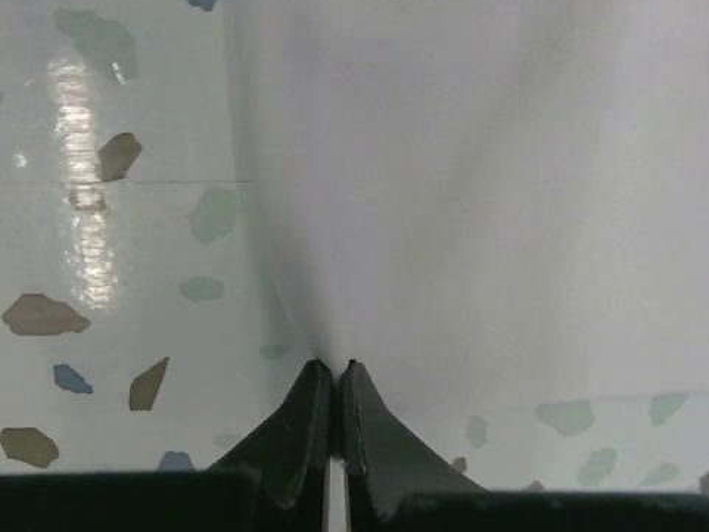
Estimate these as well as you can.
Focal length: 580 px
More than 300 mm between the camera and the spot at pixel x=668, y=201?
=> nope
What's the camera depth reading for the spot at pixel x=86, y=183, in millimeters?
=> 141 mm
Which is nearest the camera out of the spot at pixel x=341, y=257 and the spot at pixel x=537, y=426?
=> the spot at pixel x=341, y=257
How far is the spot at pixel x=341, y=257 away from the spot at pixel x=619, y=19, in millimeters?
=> 93 mm
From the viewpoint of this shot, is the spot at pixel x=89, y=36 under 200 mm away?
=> yep
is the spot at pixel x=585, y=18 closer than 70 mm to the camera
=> nope
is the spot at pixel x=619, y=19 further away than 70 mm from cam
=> yep
